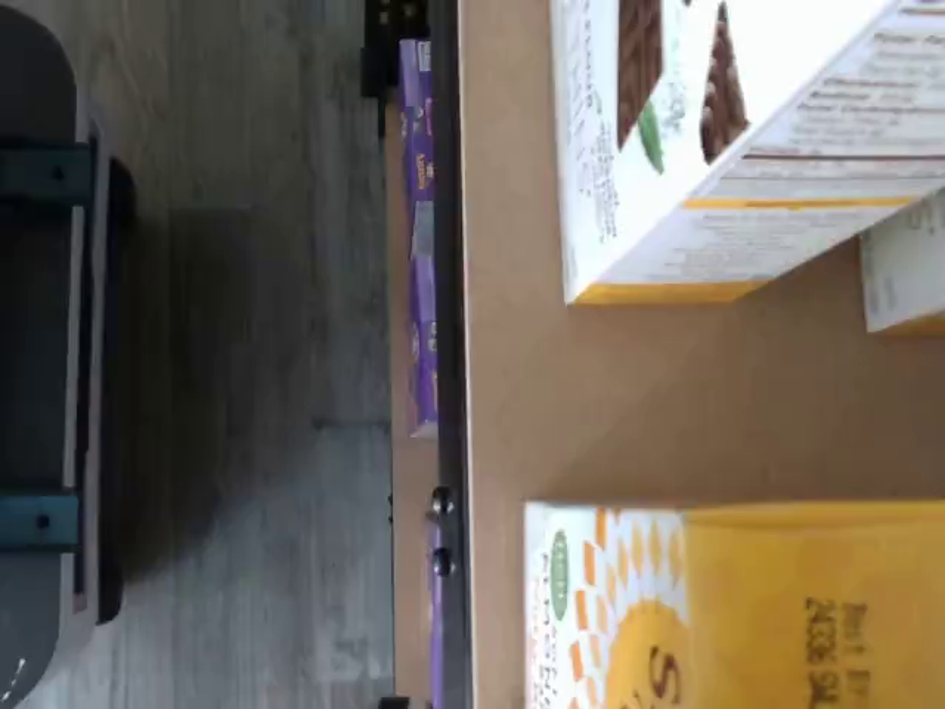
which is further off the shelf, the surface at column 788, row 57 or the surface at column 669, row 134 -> surface at column 788, row 57
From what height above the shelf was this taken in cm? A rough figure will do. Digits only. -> 26
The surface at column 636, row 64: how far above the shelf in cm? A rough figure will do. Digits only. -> 9
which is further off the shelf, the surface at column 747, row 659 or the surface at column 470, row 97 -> surface at column 747, row 659
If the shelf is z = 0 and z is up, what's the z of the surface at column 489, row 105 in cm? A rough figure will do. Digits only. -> 0
